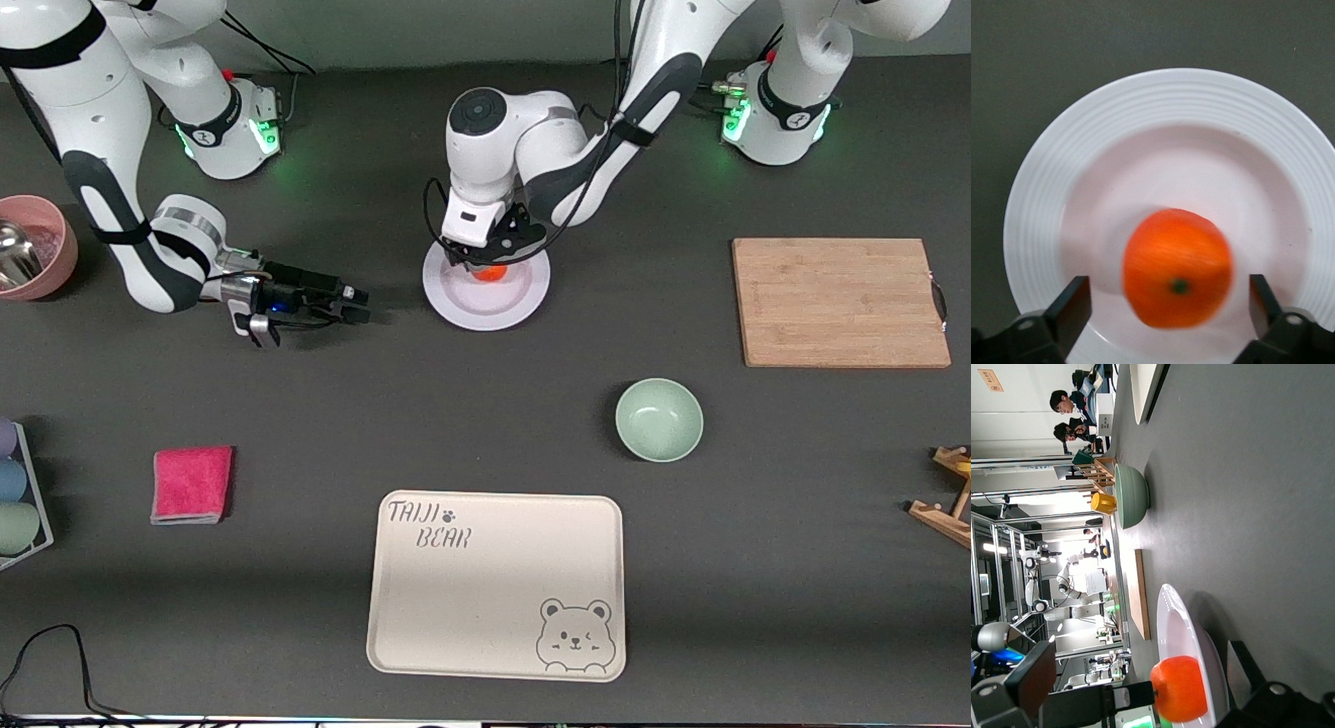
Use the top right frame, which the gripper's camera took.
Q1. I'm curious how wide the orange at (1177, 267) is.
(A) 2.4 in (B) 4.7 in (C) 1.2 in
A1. A

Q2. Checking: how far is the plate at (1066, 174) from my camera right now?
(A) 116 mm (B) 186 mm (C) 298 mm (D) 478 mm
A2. B

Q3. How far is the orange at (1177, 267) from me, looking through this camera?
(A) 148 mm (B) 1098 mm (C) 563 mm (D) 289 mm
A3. A

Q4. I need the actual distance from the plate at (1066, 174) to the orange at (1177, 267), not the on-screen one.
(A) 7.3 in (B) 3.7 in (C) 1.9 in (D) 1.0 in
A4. B

